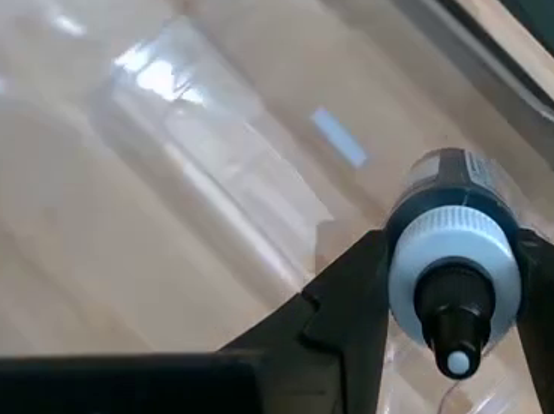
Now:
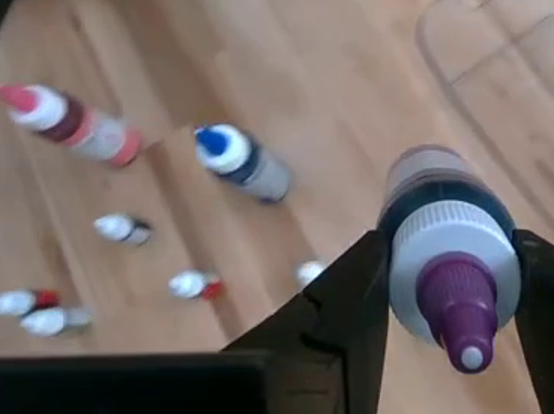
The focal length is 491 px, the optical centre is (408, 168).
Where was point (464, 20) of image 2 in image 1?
out of view
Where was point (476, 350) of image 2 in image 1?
moved
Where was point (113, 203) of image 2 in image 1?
out of view
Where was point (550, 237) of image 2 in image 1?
[269, 297]
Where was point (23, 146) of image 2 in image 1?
out of view
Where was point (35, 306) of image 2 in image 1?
out of view
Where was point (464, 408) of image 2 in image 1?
out of view
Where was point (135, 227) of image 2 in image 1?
out of view
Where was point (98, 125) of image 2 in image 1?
out of view
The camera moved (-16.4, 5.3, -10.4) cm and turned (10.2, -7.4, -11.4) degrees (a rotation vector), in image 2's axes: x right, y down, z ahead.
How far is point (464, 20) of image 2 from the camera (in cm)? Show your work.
In image 1: out of view, so can't triangulate
Estimated depth ≈ 42.0 cm
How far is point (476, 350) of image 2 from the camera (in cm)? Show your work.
In image 1: it moved, so can't triangulate
Estimated depth ≈ 7.8 cm
